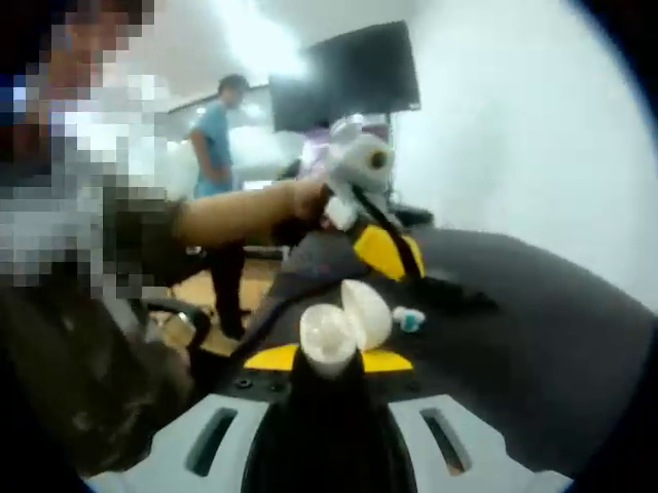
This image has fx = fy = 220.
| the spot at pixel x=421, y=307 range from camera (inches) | 7.8 |
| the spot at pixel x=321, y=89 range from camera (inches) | 26.3 |
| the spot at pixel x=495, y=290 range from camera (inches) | 8.6 |
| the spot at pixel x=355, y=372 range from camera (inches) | 3.4 |
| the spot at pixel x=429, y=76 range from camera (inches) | 38.1 |
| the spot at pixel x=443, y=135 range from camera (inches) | 39.3 |
